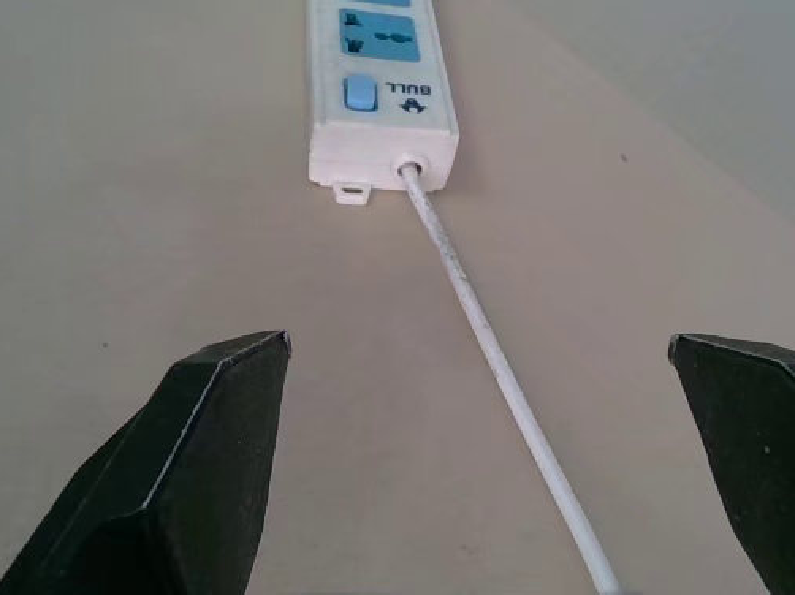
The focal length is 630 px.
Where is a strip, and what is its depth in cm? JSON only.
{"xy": [380, 37], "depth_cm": 26.9}
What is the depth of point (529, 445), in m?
0.213
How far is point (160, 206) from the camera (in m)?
0.237
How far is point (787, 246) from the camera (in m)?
0.324
